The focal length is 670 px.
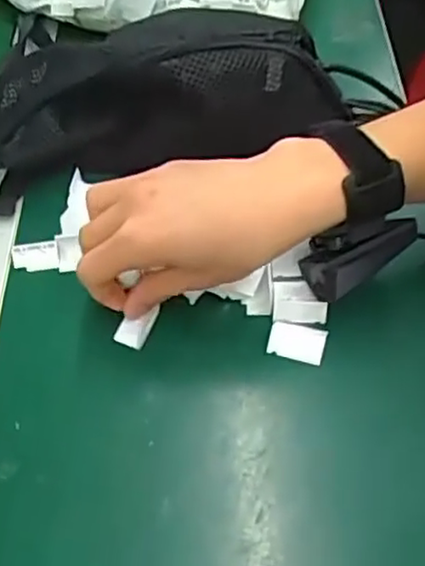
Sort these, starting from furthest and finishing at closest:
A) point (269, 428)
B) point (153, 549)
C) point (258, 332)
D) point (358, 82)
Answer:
point (358, 82)
point (258, 332)
point (269, 428)
point (153, 549)

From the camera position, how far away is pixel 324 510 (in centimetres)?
36.6

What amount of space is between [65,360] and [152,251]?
106 millimetres

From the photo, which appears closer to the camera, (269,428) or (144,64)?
(269,428)

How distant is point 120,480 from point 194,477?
4.2 cm

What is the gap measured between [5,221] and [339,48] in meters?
0.327

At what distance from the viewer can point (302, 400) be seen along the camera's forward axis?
399mm

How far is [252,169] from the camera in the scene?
14.50 inches

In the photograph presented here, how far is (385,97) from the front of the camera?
51.6 cm

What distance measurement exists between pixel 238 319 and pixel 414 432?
124mm

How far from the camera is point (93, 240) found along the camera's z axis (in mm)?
392

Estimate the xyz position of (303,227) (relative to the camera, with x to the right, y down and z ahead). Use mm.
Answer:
(47, -29, 362)

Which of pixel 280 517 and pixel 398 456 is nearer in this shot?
pixel 280 517

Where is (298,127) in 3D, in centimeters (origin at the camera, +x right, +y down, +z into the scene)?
(6.1, -11.1, 49.1)

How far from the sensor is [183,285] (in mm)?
388

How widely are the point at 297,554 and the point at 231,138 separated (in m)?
0.285

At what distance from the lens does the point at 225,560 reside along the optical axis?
346mm

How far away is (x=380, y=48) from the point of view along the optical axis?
640mm

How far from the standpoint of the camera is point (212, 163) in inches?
15.01

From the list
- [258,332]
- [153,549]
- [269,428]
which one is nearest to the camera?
[153,549]

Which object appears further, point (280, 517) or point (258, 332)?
point (258, 332)

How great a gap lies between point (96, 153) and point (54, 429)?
8.28 inches

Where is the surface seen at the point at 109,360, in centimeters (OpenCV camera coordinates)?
(-6.6, 4.9, 41.6)
